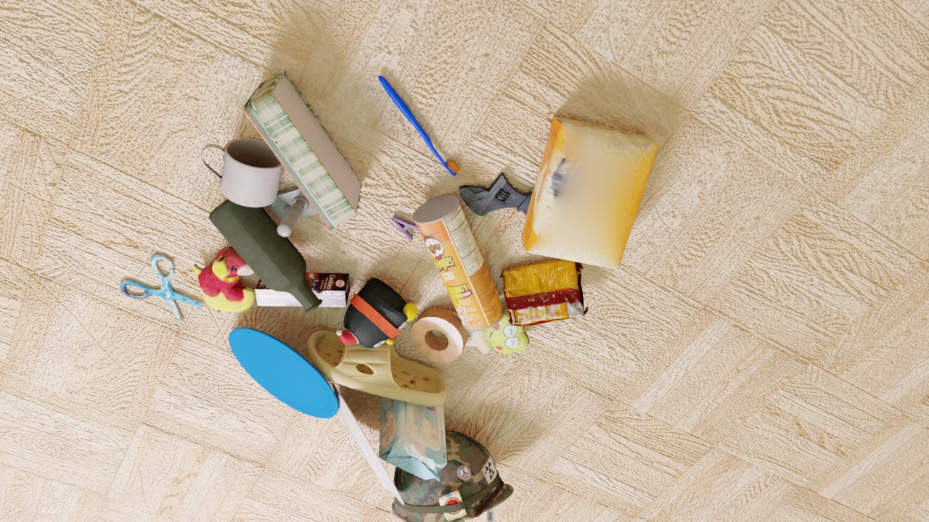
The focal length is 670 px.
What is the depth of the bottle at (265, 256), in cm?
100.7
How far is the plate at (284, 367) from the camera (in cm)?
113.4
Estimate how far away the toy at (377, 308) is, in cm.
107.3
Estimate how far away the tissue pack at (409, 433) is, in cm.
115.7
